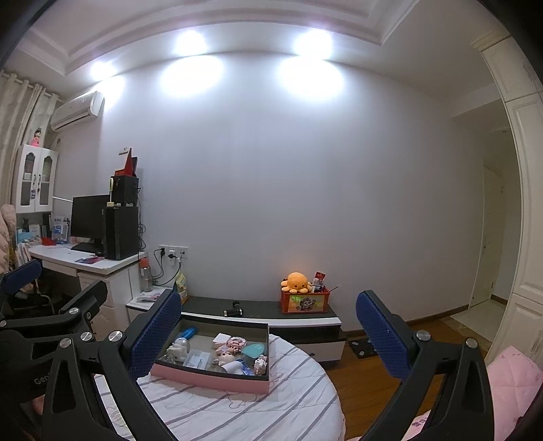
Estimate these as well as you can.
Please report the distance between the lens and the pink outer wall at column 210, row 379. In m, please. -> 0.35 meters
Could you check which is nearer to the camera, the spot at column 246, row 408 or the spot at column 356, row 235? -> the spot at column 246, row 408
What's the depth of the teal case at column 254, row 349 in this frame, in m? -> 0.48 meters
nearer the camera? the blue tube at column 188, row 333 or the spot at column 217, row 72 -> the blue tube at column 188, row 333
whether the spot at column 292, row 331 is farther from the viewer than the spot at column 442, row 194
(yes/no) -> no
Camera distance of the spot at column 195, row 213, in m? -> 1.49 meters
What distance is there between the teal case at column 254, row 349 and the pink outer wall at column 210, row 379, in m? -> 0.15 meters
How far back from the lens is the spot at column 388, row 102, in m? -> 1.49 meters
